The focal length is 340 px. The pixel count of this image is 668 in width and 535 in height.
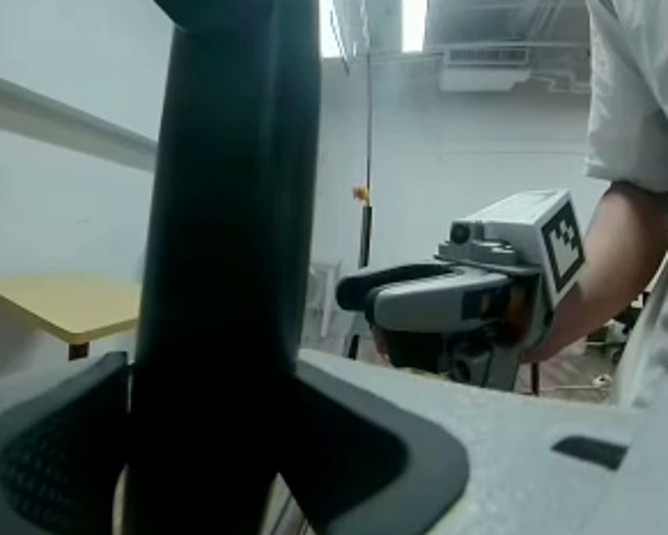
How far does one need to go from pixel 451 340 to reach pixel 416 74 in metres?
4.752

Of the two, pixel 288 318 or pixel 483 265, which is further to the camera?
pixel 483 265

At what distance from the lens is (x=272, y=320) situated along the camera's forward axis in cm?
9.9

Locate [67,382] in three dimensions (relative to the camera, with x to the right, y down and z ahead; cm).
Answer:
(-6.8, 3.6, 7.6)

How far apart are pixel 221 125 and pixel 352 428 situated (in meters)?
0.084

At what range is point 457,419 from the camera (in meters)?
0.081

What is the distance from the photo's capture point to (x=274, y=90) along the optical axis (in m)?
0.087

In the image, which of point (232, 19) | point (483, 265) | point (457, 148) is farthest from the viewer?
point (457, 148)

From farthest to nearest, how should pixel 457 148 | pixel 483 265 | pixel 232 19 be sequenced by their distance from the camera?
pixel 457 148 > pixel 483 265 > pixel 232 19

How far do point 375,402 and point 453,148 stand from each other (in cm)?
463.4

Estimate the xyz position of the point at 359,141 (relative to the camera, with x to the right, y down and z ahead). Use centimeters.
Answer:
(37.9, -156.7, 437.8)

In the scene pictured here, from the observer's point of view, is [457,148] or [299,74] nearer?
[299,74]

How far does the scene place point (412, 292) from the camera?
0.739ft

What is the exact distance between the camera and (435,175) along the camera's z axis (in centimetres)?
434.0

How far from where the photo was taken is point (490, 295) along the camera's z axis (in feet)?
0.809

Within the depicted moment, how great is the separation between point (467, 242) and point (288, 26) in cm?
25.9

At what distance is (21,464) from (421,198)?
4.588 meters

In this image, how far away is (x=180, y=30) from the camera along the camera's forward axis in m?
0.079

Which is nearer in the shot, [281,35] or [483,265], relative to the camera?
[281,35]

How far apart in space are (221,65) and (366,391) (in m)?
0.096

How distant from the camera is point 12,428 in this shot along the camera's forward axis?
2.07 inches

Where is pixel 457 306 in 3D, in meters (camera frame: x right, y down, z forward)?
(0.078, 0.025, 0.236)

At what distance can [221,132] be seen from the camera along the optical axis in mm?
85
